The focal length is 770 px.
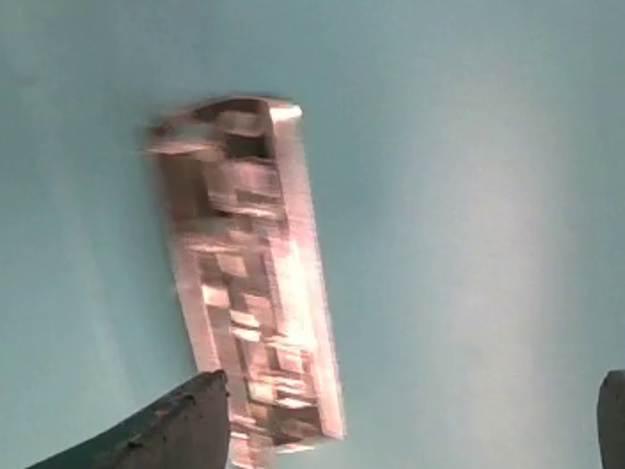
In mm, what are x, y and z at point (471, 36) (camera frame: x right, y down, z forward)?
(42, -52, 201)

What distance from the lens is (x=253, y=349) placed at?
0.711 ft

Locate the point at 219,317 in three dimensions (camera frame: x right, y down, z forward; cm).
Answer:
(-2.4, 2.3, 21.1)

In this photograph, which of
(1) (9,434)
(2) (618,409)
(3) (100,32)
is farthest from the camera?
(1) (9,434)

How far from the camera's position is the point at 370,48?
0.645ft

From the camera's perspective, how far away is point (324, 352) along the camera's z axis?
222mm

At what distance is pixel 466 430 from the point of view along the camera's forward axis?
0.240 m

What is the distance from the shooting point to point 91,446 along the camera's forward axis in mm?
106

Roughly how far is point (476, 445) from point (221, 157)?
0.125 meters

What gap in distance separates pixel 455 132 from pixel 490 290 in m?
0.050

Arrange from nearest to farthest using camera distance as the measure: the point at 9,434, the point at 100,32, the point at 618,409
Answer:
the point at 618,409 → the point at 100,32 → the point at 9,434

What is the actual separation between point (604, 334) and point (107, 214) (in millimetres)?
156

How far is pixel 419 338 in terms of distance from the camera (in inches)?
8.92

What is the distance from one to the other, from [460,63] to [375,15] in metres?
0.027

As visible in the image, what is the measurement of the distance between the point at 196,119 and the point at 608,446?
0.400 ft

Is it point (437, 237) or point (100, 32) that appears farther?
point (437, 237)

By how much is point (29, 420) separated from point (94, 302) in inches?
1.47

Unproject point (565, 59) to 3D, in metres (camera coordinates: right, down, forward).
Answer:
(0.070, -0.049, 0.208)

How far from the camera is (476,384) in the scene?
236 mm

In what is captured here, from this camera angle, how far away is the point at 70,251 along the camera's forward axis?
0.198m

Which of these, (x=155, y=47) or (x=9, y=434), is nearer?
(x=155, y=47)

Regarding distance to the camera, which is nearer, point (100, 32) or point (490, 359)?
point (100, 32)

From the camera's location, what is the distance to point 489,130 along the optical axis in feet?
0.690
